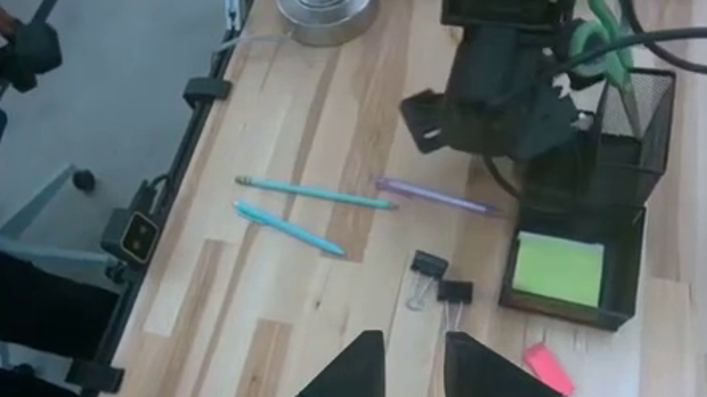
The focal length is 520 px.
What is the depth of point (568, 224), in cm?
48.9
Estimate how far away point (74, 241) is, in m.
1.643
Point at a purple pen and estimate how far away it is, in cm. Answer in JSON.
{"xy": [393, 185], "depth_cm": 54.9}
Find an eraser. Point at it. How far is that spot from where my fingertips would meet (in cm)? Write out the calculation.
Where the fingertips would meet: pixel (413, 349), depth ≈ 10.9 cm
Eraser: pixel (540, 359), depth ≈ 45.6 cm
Forward = object depth − fingertip depth = 45.6 − 10.9 = 34.7 cm
Right of the fingertips ≈ 14.6 cm
Down from the fingertips ≈ 6.8 cm
Total distance = √(forward² + right² + down²) = √(34.7² + 14.6² + 6.8²) = 38.3 cm
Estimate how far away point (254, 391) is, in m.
0.492
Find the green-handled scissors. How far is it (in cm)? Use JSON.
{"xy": [599, 32], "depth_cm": 35.8}
